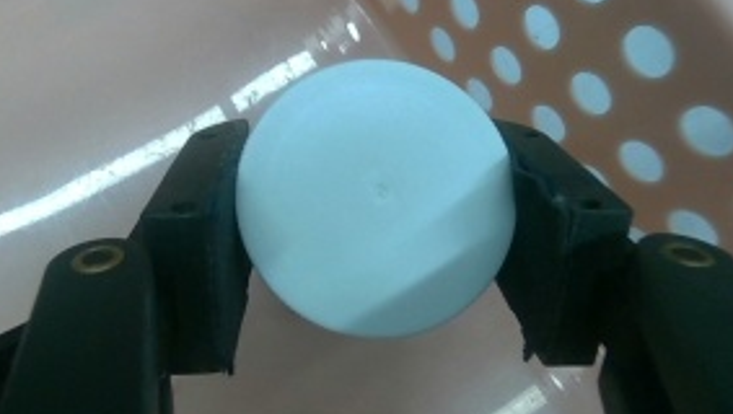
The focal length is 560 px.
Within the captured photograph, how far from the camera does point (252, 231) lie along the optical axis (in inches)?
2.90

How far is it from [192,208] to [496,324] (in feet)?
0.325

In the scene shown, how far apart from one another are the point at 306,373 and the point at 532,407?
0.188 ft

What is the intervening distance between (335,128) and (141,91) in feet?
0.296

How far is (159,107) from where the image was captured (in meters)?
0.143

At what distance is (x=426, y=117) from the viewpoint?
0.076 metres

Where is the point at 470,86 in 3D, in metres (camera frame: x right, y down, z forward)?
(0.024, -0.029, 0.136)

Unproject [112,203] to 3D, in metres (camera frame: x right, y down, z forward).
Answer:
(-0.064, -0.001, 0.137)

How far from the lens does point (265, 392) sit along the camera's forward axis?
0.135 m

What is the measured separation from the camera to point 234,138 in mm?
87

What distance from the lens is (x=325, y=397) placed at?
0.137m

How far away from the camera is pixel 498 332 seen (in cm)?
14.5

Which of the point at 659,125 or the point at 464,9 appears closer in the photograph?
the point at 659,125

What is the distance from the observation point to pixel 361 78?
0.251ft

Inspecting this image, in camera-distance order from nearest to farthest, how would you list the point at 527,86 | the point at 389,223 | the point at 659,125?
the point at 389,223
the point at 659,125
the point at 527,86

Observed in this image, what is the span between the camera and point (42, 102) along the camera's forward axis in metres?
0.139

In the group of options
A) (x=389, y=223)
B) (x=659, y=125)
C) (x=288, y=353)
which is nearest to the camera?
(x=389, y=223)

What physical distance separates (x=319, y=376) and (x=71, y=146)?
0.280ft

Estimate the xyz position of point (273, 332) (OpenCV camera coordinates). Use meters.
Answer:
(-0.023, 0.031, 0.138)

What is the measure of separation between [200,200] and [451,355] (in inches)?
3.66

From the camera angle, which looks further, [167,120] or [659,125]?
[167,120]

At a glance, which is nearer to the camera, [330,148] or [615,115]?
[330,148]
